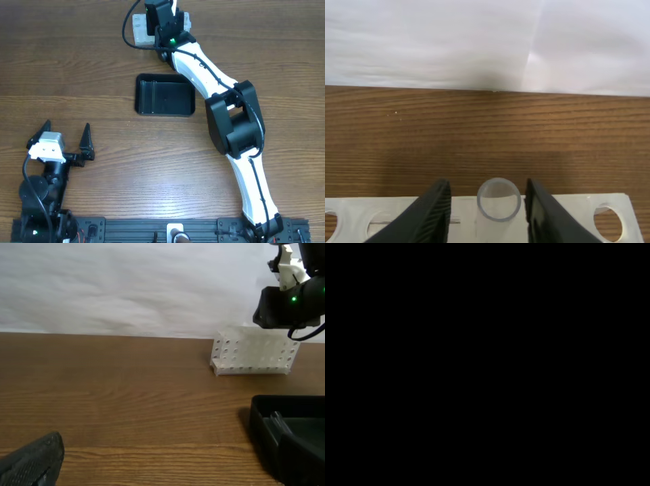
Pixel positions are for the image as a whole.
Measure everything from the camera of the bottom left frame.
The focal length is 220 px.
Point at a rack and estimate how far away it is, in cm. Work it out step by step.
Location: (255, 354)
Edges: (211, 351), (298, 349)
Apparent size = sqrt((298 - 211)**2 + (351 - 349)**2) = 87 px
Real size ~ 18.6 cm
Distance from the camera = focal length * real size / apparent size = 220 * 18.6 / 87 = 47.0 cm
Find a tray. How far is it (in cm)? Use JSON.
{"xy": [308, 403], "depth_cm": 36.1}
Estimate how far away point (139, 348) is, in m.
0.567
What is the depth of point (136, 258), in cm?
52.8
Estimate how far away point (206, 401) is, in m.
0.399
